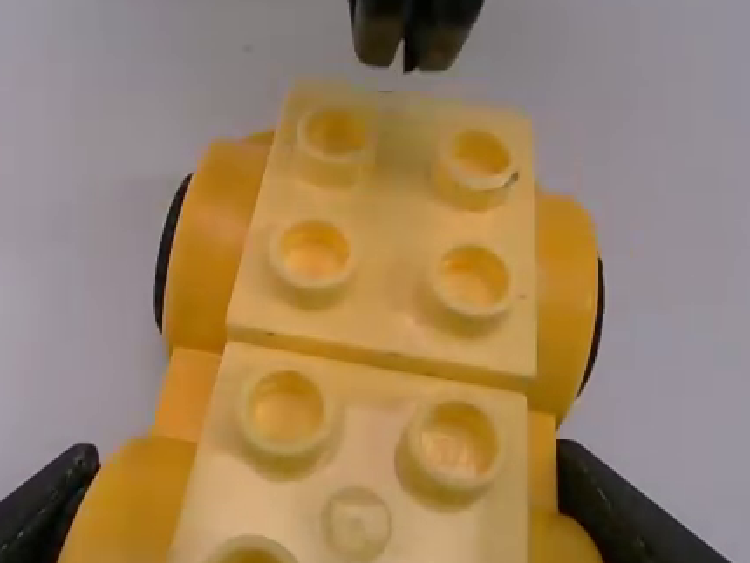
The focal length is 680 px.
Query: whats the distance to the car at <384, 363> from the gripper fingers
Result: 3.3 cm
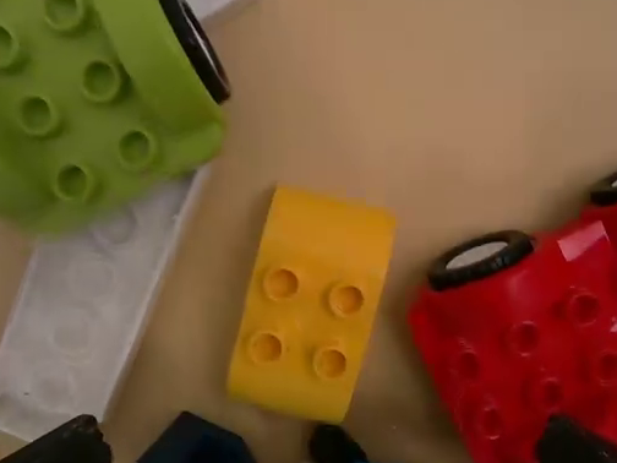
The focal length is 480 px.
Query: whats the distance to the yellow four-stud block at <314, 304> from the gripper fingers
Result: 3.5 cm
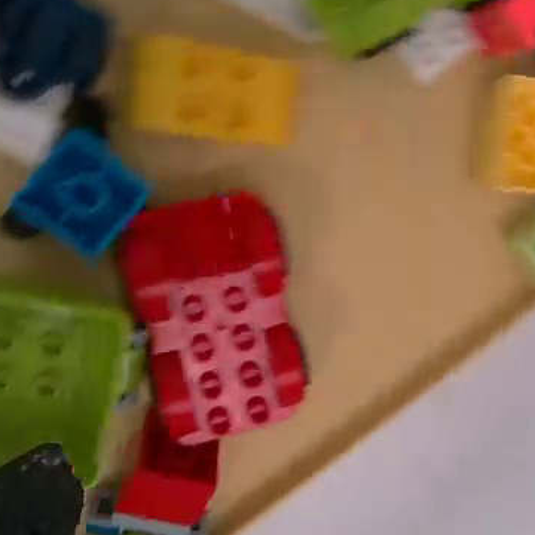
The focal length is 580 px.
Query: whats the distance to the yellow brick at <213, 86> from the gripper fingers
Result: 16.1 cm
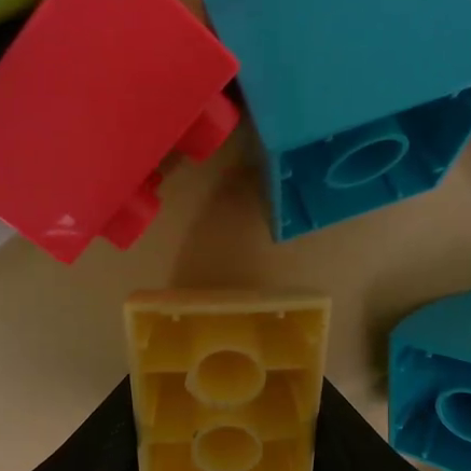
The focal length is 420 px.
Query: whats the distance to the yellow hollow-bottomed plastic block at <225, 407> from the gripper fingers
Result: 2.0 cm
